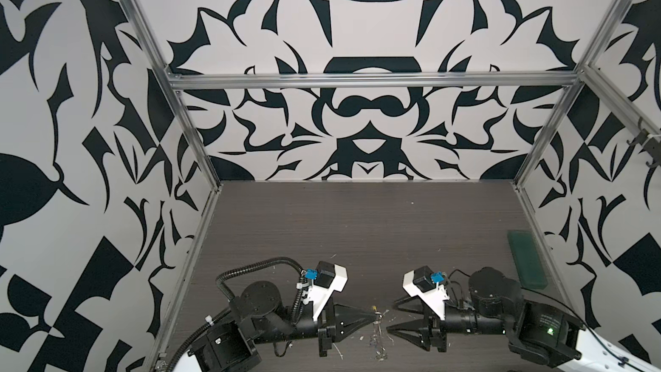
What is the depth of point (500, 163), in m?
1.214
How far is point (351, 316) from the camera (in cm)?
53.7
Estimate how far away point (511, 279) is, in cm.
47.1
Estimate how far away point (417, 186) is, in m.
1.261
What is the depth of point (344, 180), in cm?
126.7
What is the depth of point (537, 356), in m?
0.463
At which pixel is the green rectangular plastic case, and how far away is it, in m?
(531, 270), 0.976 m
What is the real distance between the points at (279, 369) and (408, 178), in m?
0.809
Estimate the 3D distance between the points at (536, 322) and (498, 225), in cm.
69.8
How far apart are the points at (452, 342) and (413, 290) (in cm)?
42.7
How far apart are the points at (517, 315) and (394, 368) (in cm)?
43.8
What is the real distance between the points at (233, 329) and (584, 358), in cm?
51.9
